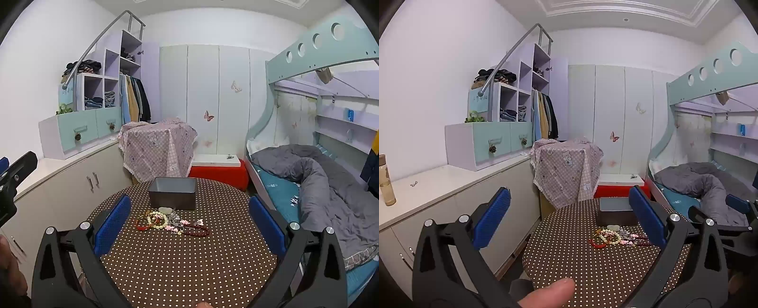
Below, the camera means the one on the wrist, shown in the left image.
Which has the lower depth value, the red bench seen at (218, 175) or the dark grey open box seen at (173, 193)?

Closer: the dark grey open box

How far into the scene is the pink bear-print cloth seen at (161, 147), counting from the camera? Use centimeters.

Depth: 117.5 cm.

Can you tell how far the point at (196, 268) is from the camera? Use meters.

It's roughly 0.234 m from the lens.

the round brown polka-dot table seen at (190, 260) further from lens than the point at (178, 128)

nope

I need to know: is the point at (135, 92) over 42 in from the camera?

yep

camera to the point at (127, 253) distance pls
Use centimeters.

Close to 26.3 cm.

